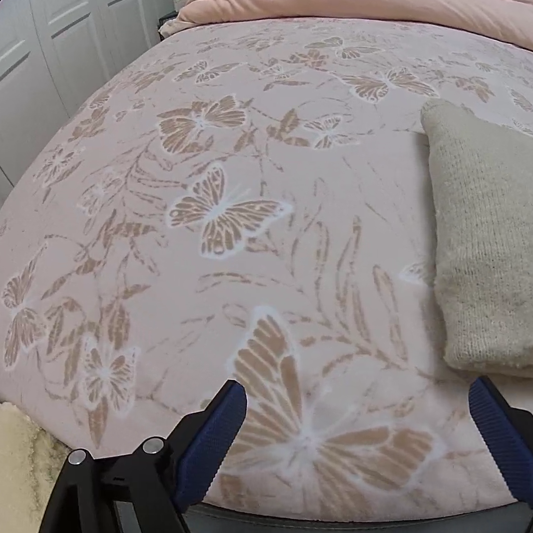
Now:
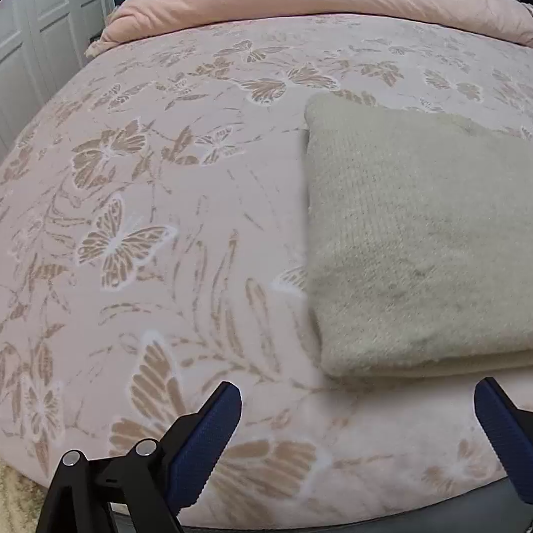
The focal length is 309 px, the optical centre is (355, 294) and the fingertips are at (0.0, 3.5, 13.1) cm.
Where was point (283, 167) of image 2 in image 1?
[400, 164]
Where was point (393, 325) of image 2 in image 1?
[512, 329]
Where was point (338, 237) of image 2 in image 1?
[469, 242]
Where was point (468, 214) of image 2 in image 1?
out of view
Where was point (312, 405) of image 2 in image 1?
[435, 395]
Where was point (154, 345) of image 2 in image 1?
[268, 320]
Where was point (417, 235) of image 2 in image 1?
out of view
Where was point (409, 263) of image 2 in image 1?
[530, 276]
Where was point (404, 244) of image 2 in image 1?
[527, 259]
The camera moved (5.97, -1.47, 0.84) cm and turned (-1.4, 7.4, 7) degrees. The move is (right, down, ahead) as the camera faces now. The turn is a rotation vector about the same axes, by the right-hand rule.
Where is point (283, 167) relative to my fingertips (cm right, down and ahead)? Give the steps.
Same point in image 1: (400, 164)
Lens distortion: too large to triangulate
Depth ~ 27.3 cm
Right of the camera ~ -6.9 cm
Down from the camera ~ -12.2 cm
Offset = (right, down, depth) - fingertips = (-6.9, -12.2, 27.3) - (0.0, 3.5, 13.1) = (-6.9, -15.7, 14.2) cm
Between the fingers? no
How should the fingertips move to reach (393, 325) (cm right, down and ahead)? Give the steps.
Same point in image 1: (512, 329)
Lens distortion: too large to triangulate
Depth ~ 15.7 cm
Right of the camera = (x - centre x) * depth / focal length = (393 - 355) * 15.7 / 309 = 1.9 cm
Down from the camera = (y - centre y) * depth / focal length = (325 - 294) * 15.7 / 309 = 1.6 cm
Offset = (right, down, depth) - fingertips = (1.9, 1.6, 15.7) - (0.0, 3.5, 13.1) = (1.9, -1.9, 2.6) cm
Between the fingers? no
